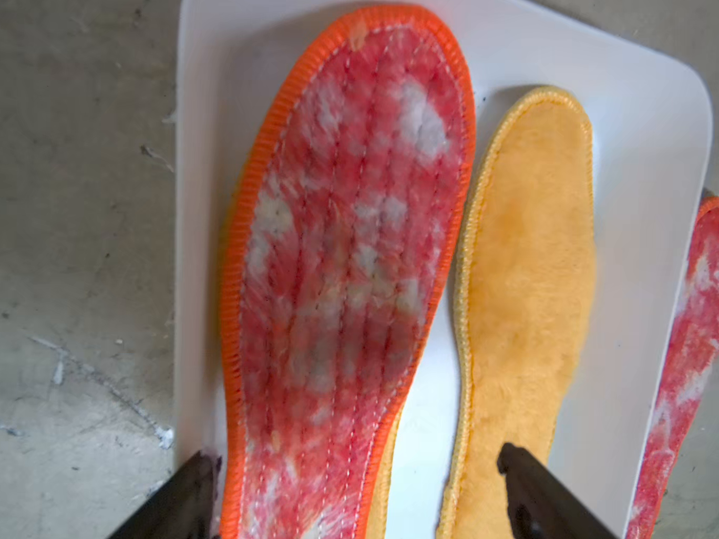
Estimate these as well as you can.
Query: how much do i slide the jaws over and up or down so they're lined up on the white storage box at x=641, y=142
Answer in cm. Don't guess: give unknown if it isn't shown.
Result: 12.0 to the right, 6.5 up
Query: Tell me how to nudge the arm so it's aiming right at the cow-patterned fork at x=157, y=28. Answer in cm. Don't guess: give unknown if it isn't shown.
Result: unknown
Query: Where in the image can you see a red-white insole? Don't guess: give unknown if it isn't shown.
Result: x=345, y=246
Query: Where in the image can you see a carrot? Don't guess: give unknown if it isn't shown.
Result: unknown
